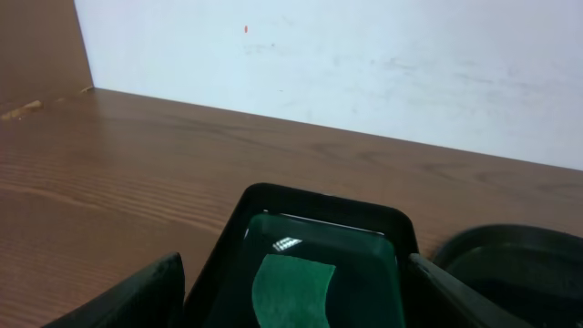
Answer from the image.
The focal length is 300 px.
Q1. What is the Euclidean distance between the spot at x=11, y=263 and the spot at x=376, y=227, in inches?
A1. 14.4 inches

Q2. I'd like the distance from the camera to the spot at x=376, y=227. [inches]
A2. 13.6 inches

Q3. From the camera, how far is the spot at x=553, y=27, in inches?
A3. 18.2 inches

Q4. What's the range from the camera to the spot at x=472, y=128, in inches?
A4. 22.2 inches

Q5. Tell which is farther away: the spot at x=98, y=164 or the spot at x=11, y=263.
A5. The spot at x=98, y=164

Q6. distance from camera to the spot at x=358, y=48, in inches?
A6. 20.5 inches

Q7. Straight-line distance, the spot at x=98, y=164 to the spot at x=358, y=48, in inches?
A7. 17.8 inches

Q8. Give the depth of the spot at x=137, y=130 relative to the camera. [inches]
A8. 20.2 inches

